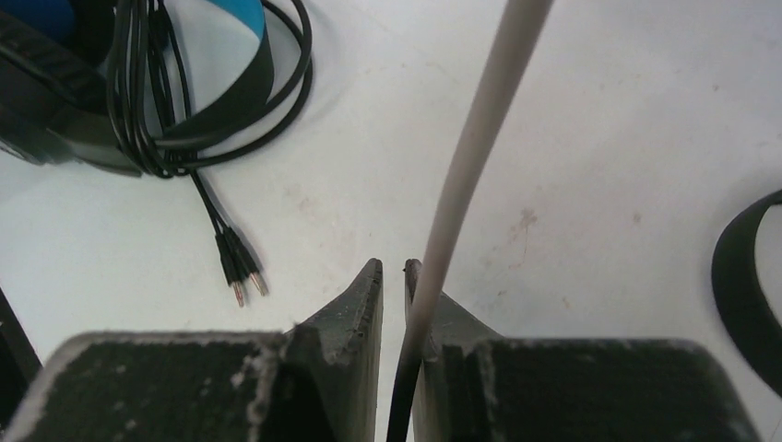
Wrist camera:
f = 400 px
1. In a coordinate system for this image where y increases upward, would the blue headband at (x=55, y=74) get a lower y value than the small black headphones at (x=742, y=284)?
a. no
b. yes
a.
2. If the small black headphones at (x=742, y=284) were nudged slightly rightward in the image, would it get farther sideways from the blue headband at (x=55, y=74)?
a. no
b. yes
b.
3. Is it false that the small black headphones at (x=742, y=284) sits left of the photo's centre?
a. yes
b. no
a.
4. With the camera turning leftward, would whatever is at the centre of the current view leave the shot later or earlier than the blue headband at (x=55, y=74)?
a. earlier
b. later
a.
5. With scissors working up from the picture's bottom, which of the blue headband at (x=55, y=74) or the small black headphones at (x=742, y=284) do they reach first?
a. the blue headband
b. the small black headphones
b.
